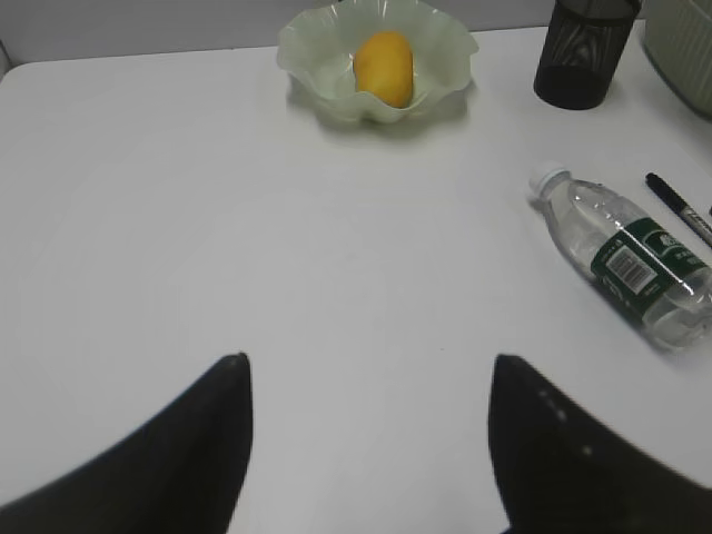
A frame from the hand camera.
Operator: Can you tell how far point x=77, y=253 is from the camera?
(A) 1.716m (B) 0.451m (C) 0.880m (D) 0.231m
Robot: B
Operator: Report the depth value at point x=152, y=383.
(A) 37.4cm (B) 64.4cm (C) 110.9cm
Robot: A
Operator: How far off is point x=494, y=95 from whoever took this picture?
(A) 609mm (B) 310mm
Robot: A
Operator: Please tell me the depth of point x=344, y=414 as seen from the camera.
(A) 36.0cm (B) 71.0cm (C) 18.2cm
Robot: A
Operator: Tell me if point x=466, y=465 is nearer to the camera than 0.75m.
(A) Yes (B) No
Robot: A
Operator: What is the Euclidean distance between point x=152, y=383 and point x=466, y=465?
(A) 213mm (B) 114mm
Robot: A
